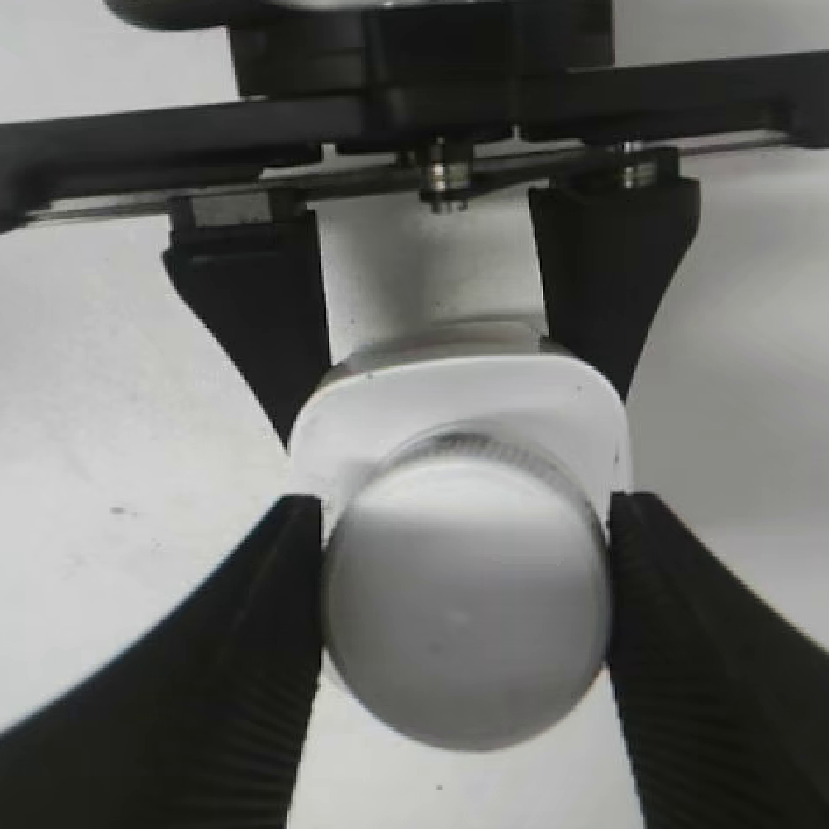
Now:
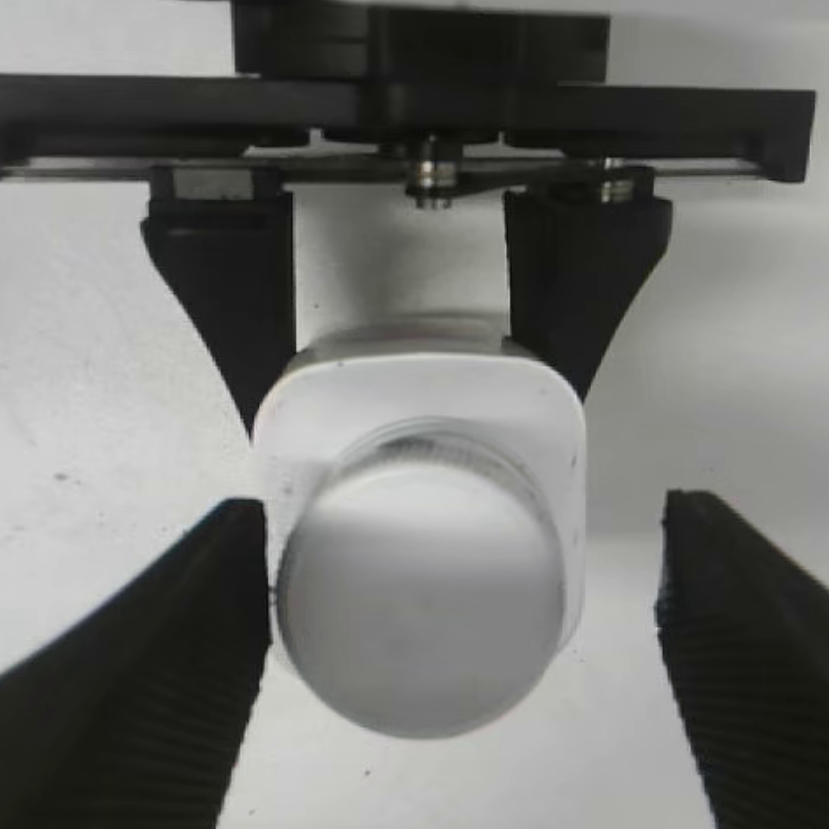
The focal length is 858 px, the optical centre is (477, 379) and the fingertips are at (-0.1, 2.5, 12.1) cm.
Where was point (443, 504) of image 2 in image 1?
[483, 501]
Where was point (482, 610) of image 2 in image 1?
[531, 611]
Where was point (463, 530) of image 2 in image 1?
[504, 530]
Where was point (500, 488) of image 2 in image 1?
[542, 483]
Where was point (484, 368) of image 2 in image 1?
[517, 369]
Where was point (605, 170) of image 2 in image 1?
[625, 155]
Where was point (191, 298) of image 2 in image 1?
[220, 324]
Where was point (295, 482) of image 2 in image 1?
[335, 497]
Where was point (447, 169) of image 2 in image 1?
[460, 170]
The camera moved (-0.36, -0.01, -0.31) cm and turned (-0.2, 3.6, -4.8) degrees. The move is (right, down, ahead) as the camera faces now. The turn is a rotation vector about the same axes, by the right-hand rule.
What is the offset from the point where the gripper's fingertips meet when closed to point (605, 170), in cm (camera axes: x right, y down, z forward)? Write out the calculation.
Match in image 1: (625, 155)
Lens distortion: small
With the camera's turn undone = (625, 155) rotated by (0.2, -3.6, 4.8) degrees = (588, 165)
Disparity in x = 588 - 605 = -17 px
Pixels from centre = 588 - 477 = 111 px
Depth = (focal length * move right - pixels from centre * move ahead) / disparity = (858 * (-0.36) - 111 * (-0.31)) / (-17) = (-308.88 - (-34.41)) / (-17) = -274.47 / (-17) = 16.1 cm
Right of the camera = (x - centre x) * depth / focal length = (605 - 477) * 16.1 / 858 = 2.4 cm
Down from the camera = (y - centre y) * depth / focal length = (170 - 379) * 16.1 / 858 = -3.9 cm
From the fingertips = (right, down, depth) - fingertips = (2.4, -3.9, 16.1) - (-0.1, 2.5, 12.1) = (2.5, -6.4, 4.0) cm
Between the fingers? no
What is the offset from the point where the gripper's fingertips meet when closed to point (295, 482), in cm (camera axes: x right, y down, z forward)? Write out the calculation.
Match in image 1: (335, 497)
Lens distortion: small
With the camera's turn undone = (335, 497) rotated by (0.2, -3.6, 4.8) degrees = (270, 481)
Disparity in x = 270 - 295 = -25 px
Pixels from centre = 270 - 477 = -207 px
Depth = (focal length * move right - pixels from centre * move ahead) / disparity = (858 * (-0.36) - (-207) * (-0.31)) / (-25) = (-308.88 - 64.17) / (-25) = -373.05 / (-25) = 14.9 cm
Right of the camera = (x - centre x) * depth / focal length = (295 - 477) * 14.9 / 858 = -3.2 cm
Down from the camera = (y - centre y) * depth / focal length = (482 - 379) * 14.9 / 858 = 1.8 cm
From the fingertips = (right, down, depth) - fingertips = (-3.2, 1.8, 14.9) - (-0.1, 2.5, 12.1) = (-3.1, -0.7, 2.8) cm
Between the fingers? no
